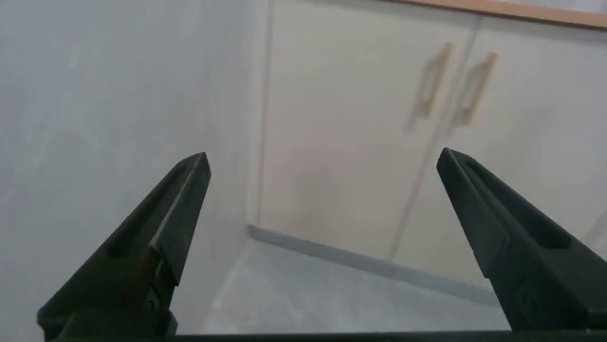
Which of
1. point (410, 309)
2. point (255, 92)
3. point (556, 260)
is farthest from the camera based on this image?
point (410, 309)

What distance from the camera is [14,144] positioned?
0.839ft

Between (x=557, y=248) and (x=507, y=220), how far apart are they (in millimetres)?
12

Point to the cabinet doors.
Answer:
(446, 142)

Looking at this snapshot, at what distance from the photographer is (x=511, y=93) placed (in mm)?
620

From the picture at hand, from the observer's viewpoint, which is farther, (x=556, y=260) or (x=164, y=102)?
(x=164, y=102)

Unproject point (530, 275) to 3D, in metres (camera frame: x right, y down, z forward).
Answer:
(0.054, 0.025, 0.073)

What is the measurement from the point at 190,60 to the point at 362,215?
0.59 m

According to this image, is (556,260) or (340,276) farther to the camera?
(340,276)

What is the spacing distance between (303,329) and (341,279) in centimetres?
19.6

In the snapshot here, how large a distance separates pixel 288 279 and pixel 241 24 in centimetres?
69.7

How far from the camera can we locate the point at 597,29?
53.7cm

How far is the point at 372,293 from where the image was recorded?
920mm

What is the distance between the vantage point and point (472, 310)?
912mm

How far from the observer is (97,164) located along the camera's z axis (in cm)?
34.4

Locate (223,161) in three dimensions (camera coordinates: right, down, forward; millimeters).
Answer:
(-185, -30, 686)

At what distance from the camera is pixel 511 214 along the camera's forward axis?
84mm

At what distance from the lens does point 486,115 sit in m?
0.65
